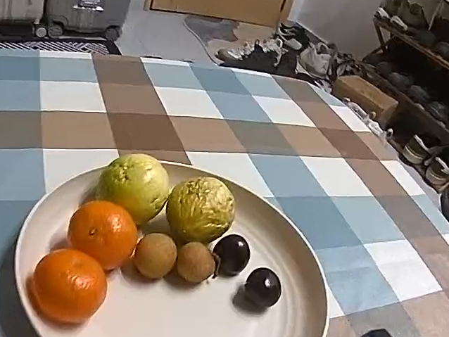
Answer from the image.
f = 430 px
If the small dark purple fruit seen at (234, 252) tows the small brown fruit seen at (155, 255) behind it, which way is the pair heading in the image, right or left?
right
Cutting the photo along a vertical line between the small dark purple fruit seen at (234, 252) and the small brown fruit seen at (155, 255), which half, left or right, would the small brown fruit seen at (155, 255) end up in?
left
